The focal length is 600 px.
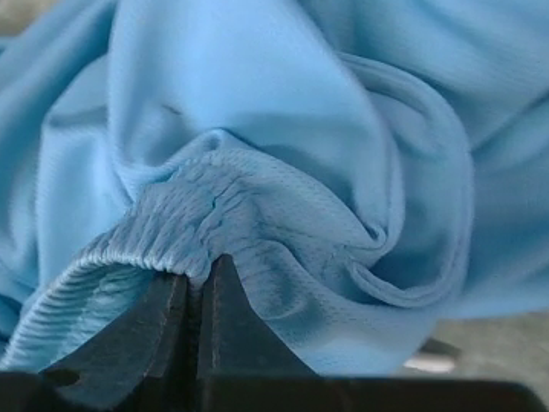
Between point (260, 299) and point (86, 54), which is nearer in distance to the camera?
point (260, 299)

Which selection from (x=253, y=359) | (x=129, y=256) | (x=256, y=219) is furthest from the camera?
(x=256, y=219)

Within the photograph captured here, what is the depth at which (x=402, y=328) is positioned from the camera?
0.17 meters

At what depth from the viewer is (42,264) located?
19.4 cm

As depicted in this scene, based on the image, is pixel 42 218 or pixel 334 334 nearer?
pixel 334 334

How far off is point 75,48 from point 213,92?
5.1 cm

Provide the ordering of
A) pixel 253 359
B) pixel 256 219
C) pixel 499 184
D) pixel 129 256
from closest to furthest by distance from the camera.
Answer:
pixel 253 359, pixel 129 256, pixel 256 219, pixel 499 184

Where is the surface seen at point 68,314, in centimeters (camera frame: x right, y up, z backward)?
(-5.0, -2.6, -14.1)

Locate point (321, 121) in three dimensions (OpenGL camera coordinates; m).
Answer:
(0.013, 0.023, -0.166)

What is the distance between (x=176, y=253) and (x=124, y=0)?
0.08m

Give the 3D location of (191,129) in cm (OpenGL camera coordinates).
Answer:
(-2.4, 2.2, -17.4)

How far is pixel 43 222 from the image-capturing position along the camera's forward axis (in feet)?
0.62

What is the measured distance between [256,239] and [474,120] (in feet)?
0.24

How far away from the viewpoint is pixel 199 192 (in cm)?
14.9

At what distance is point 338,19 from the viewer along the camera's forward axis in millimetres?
173

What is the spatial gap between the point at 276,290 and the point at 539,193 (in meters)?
0.08

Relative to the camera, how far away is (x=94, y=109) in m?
0.18

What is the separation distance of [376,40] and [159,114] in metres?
0.07

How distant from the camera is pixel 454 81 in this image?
171 millimetres

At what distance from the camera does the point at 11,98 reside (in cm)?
18.3

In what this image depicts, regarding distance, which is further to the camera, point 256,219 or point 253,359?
point 256,219

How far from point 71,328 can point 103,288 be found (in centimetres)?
1.6

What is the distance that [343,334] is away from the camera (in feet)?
0.52
